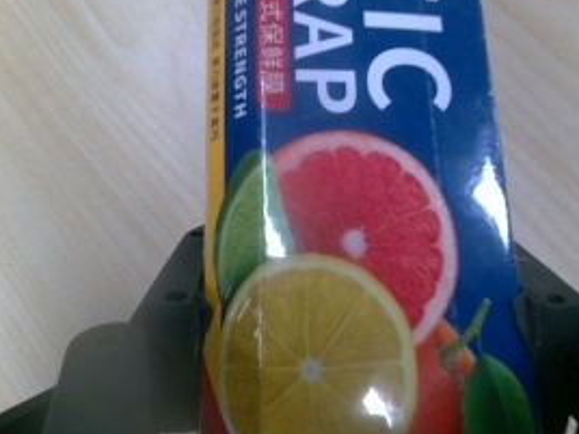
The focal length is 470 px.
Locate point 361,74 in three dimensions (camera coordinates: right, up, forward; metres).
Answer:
(0.011, 0.022, 0.074)

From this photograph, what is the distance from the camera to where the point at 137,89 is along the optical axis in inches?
6.26

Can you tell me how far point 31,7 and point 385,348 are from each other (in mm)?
171

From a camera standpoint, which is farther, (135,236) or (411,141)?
(135,236)

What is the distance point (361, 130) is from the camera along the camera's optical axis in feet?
0.233

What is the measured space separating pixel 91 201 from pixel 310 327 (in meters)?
0.116

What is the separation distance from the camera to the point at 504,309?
6.6 cm

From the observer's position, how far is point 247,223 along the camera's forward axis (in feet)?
0.217

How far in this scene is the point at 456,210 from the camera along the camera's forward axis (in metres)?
0.070

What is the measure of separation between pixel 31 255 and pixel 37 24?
0.080 meters

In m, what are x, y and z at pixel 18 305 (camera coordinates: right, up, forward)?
(-0.087, -0.028, 0.151)

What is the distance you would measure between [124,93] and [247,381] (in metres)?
0.127

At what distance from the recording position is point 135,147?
0.156m

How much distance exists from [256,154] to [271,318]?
2.4 centimetres

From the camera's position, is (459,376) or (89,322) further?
(89,322)

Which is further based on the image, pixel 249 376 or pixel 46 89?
pixel 46 89

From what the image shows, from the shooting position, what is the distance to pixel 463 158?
0.238 ft

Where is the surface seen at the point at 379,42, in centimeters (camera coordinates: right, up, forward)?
(1.4, 2.8, 7.6)

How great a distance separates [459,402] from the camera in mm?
61

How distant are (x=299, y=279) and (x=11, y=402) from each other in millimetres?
132

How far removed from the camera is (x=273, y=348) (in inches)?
2.39
